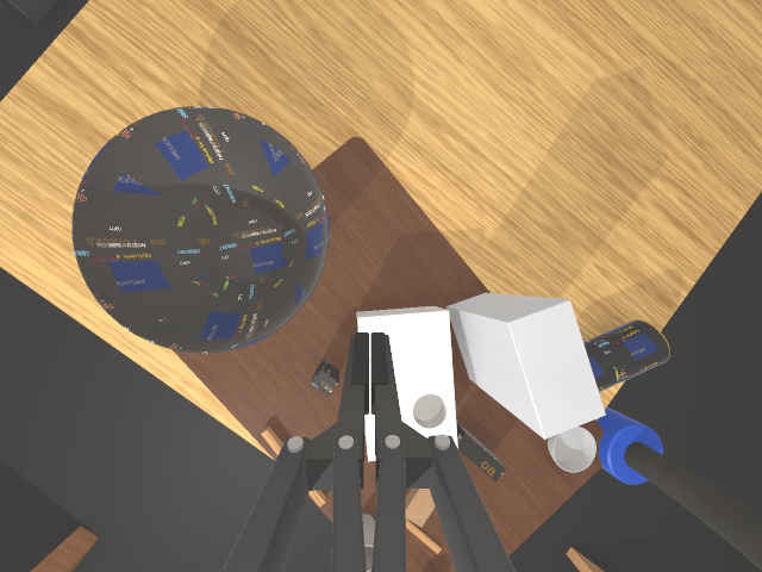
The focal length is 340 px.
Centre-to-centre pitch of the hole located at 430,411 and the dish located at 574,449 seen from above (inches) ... 9 inches
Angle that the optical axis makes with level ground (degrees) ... 84 deg
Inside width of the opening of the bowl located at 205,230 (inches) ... 9 inches
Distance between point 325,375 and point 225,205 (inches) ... 10 inches
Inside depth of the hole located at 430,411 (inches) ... 1 inch
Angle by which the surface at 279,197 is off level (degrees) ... 54 deg
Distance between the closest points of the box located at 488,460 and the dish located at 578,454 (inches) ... 3 inches
